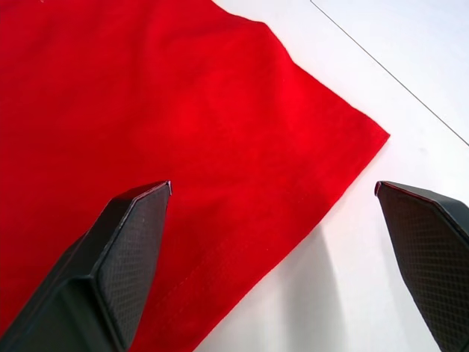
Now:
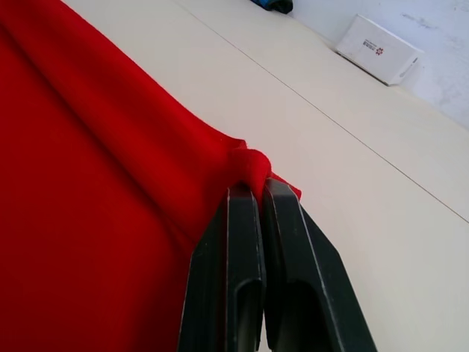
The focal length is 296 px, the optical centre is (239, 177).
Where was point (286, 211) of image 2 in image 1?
on the gripper
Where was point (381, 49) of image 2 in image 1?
out of view
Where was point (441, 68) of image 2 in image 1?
out of view
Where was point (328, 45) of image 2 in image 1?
out of view
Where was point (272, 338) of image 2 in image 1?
on the gripper
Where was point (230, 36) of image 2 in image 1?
out of view
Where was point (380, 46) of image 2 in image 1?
out of view
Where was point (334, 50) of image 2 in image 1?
out of view
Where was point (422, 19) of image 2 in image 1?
out of view
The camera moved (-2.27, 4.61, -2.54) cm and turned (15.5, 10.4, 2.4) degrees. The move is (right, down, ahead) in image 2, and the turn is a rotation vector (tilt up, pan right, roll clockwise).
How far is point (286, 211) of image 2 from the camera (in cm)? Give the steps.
Same point in image 1: it moves with the camera, so can't triangulate
Estimated depth ≈ 7.0 cm
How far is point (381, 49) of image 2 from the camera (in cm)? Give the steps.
Same point in image 1: out of view, so can't triangulate
Estimated depth ≈ 46.8 cm
